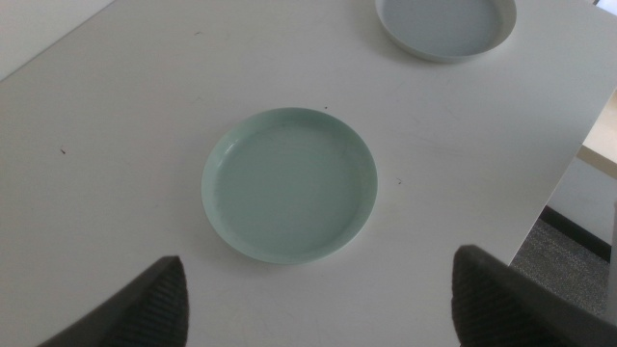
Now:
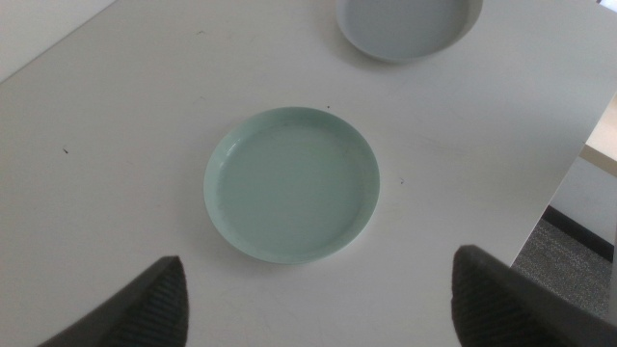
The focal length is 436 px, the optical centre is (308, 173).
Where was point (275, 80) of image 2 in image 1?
[273, 80]
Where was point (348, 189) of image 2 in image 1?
[346, 190]
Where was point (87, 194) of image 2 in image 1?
[85, 194]
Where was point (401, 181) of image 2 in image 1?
[399, 182]
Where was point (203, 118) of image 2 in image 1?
[202, 118]
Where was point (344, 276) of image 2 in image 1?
[342, 276]
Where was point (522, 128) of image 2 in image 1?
[519, 129]
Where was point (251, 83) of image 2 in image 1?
[249, 83]
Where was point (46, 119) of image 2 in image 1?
[44, 119]
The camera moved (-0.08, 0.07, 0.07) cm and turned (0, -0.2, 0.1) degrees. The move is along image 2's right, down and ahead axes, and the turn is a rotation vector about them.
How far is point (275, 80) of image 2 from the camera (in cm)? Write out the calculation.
Match in image 1: (273, 80)
Lens distortion: small
With the camera's turn undone = (273, 80) rotated by (0, 0.2, -0.1) degrees = (274, 80)
Disparity in x = 274 - 275 = -1 px, too small to triangulate
Estimated depth ≈ 58.3 cm
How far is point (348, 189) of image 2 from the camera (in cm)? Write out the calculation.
Match in image 1: (346, 190)
Lens distortion: small
With the camera's turn undone = (346, 190) rotated by (0, 0.2, -0.1) degrees = (348, 190)
Disparity in y = 190 - 189 = 1 px, too small to triangulate
Estimated depth ≈ 47.4 cm
